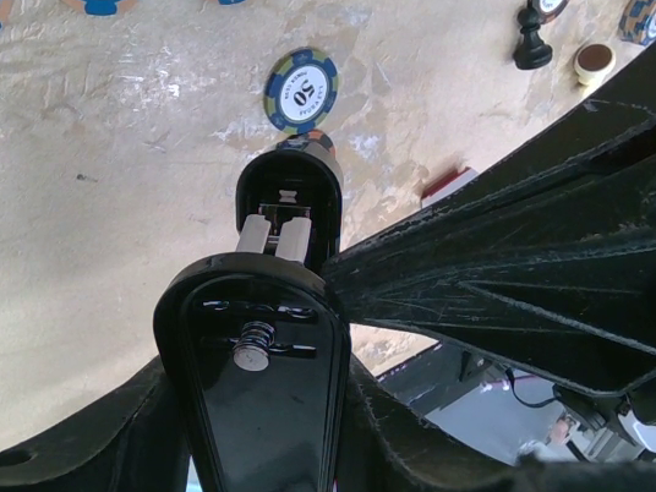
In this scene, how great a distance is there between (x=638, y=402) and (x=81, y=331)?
0.227m

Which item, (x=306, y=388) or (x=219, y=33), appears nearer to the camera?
(x=306, y=388)

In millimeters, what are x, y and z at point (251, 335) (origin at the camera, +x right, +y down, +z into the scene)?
(-14, 17, 96)

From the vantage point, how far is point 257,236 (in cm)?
11.7

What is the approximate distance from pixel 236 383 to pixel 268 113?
0.537 ft

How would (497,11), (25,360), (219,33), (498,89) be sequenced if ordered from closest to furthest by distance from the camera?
1. (219,33)
2. (25,360)
3. (497,11)
4. (498,89)

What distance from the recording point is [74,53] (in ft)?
0.592

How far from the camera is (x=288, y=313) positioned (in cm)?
9.4

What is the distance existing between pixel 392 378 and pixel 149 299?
285mm

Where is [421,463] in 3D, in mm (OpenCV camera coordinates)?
(12, 29, 69)

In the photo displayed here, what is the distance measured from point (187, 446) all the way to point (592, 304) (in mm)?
97

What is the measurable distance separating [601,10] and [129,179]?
1.076 ft

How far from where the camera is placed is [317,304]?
0.092 meters

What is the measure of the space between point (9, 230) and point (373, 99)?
0.185 metres

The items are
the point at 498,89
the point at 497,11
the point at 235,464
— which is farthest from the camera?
the point at 498,89

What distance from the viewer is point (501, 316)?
13.3cm

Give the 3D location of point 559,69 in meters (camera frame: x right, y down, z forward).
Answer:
(0.157, -0.120, 0.372)

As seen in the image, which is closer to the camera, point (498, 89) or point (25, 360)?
point (25, 360)

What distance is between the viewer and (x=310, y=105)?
0.255m

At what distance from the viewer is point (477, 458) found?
0.073 metres

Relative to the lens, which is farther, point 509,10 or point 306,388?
point 509,10

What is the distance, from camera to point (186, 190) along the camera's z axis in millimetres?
241

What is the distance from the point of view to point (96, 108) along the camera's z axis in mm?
195
